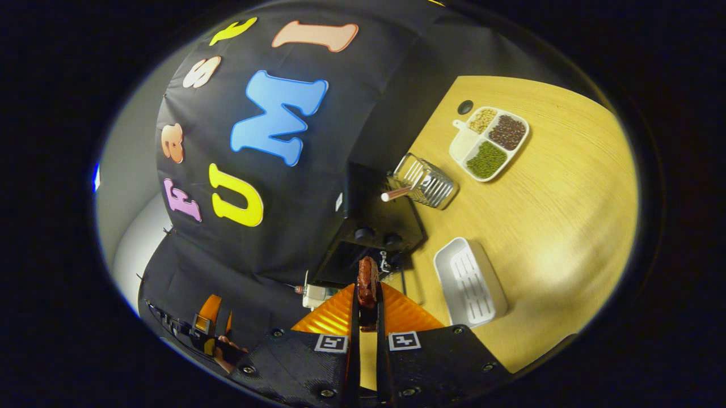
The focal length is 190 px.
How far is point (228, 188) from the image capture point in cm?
62.8

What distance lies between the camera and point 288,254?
851mm

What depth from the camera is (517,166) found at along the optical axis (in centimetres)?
20.5

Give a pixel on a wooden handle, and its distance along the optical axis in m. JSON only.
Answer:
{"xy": [398, 194], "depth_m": 0.287}

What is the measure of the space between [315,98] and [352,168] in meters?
0.301

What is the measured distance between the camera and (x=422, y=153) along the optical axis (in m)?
0.495

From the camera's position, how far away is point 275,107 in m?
0.463

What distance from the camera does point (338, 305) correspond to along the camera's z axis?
0.319ft

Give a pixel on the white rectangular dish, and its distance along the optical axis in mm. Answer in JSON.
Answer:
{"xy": [471, 281], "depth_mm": 225}

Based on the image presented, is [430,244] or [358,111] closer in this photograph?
[430,244]

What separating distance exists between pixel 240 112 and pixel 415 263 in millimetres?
773

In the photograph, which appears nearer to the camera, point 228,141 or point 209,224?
point 228,141

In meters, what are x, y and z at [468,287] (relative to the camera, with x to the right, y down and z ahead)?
(0.163, 0.138, 0.225)

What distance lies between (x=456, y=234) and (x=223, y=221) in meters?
0.977

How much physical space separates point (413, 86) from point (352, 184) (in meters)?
0.407

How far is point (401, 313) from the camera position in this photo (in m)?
0.086

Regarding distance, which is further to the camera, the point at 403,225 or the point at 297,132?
the point at 297,132

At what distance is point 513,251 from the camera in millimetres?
184

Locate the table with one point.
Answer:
(568, 215)

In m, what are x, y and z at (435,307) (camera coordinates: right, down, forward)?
(0.134, 0.212, 0.276)
